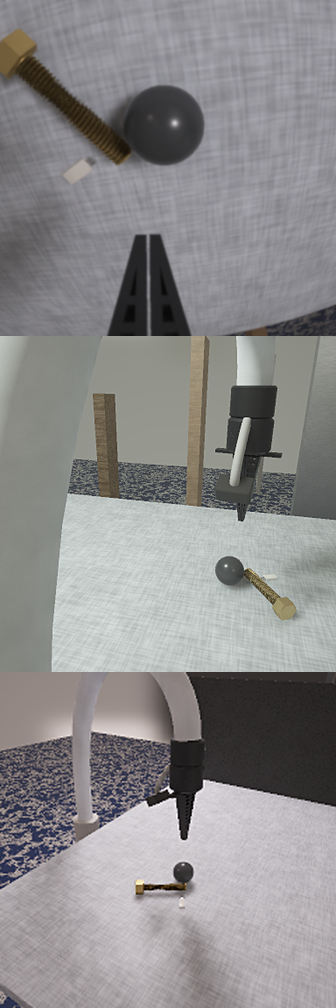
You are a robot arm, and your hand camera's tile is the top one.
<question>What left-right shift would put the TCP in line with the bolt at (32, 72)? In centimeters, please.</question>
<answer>Should be 7.9cm to the left.</answer>
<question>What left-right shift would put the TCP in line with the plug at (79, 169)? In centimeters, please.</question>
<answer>Should be 5.8cm to the left.</answer>
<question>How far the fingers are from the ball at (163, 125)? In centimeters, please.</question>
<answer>The ball at (163, 125) is 8.5cm away.</answer>
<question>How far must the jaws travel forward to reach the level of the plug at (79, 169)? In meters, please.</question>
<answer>About 0.133m.</answer>
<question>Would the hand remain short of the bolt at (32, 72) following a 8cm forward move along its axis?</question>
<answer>yes</answer>
